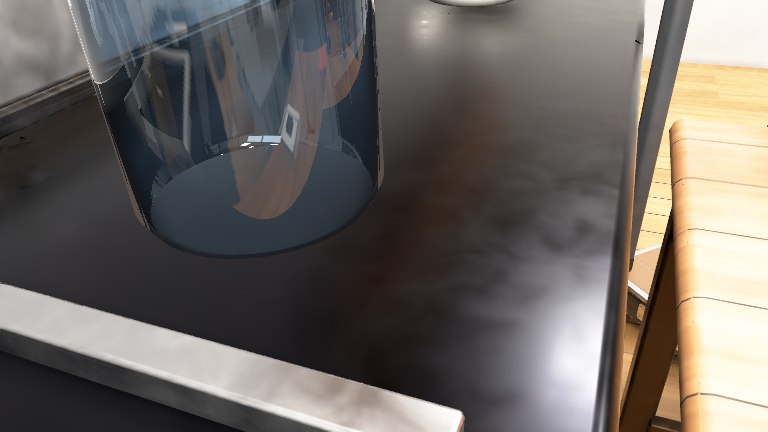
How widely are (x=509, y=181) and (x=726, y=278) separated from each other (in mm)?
227

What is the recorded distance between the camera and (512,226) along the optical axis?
563mm

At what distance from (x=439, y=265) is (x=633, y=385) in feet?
2.55

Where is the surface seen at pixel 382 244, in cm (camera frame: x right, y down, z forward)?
(-0.1, 2.6, 54.6)

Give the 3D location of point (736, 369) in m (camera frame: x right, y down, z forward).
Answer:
(0.280, 0.122, 0.468)

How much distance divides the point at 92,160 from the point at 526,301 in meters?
0.55

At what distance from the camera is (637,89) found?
87.0 centimetres

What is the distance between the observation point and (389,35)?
114.3cm

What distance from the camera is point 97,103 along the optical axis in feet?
2.91

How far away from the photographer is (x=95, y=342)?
407 millimetres

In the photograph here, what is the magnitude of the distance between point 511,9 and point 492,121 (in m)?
0.62

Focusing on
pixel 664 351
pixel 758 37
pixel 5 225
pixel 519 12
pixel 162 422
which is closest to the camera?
pixel 162 422

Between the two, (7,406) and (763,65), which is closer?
(7,406)

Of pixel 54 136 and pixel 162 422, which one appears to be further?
pixel 54 136

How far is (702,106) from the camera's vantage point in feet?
10.04

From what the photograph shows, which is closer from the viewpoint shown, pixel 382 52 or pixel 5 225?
pixel 5 225

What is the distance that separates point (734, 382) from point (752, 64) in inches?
148.41

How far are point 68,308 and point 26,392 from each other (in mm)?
63

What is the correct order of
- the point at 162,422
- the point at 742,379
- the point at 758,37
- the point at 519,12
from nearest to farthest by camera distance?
the point at 162,422
the point at 742,379
the point at 519,12
the point at 758,37

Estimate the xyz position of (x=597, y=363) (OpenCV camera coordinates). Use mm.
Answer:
(150, 104, 413)

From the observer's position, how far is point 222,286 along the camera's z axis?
502 millimetres

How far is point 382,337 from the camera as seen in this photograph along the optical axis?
1.453 ft

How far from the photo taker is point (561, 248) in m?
0.53
